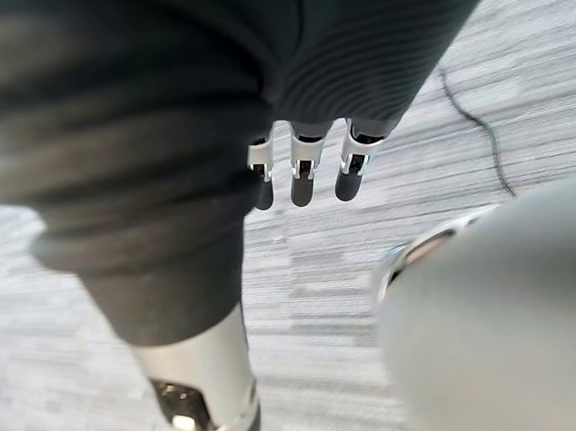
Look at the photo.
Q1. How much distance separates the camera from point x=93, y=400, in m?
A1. 0.914 meters from the camera.

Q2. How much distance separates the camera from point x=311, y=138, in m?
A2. 0.141 meters from the camera.

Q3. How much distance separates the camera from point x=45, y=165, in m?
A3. 0.042 meters from the camera.

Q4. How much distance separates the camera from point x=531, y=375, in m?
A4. 0.145 meters from the camera.

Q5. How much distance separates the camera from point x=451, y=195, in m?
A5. 0.511 meters from the camera.

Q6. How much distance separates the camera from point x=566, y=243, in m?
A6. 0.147 meters from the camera.

